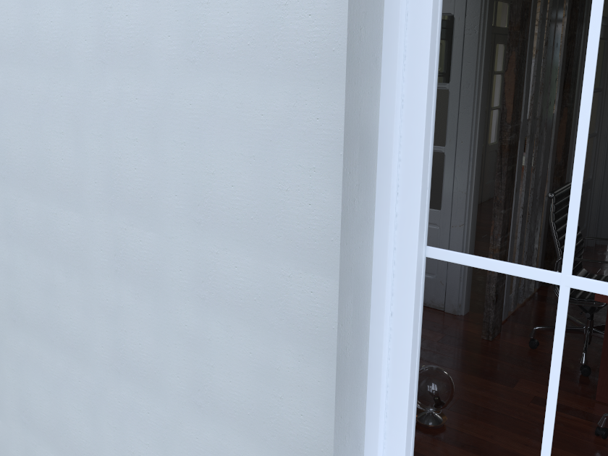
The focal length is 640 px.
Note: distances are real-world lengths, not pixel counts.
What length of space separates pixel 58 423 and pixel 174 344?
0.84 metres

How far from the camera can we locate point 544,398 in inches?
138

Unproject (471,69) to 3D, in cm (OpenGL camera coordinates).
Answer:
(110, 104, -416)

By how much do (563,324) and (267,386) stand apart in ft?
2.87

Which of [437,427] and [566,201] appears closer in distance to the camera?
[437,427]

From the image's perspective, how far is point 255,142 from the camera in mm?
1625

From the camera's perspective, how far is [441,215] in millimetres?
4514

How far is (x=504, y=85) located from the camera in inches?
149

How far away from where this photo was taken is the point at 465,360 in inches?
155

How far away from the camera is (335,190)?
151 centimetres

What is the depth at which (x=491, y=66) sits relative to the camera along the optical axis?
25.1 feet

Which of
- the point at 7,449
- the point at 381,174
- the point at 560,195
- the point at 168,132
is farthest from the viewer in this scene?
the point at 560,195

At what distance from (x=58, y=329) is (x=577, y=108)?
4.28 meters

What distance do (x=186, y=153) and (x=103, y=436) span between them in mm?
1156

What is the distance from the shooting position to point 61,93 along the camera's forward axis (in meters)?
2.07

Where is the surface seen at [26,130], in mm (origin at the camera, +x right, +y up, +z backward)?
(-975, 342, -2233)

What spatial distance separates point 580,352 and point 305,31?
335 centimetres

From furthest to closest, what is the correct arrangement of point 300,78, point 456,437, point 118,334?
point 456,437, point 118,334, point 300,78

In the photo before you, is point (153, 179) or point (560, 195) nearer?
point (153, 179)

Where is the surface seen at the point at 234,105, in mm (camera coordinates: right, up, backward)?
(-181, 317, -1643)

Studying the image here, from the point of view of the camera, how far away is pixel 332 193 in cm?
152

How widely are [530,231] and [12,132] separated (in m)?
3.63

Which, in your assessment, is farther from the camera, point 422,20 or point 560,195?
point 560,195
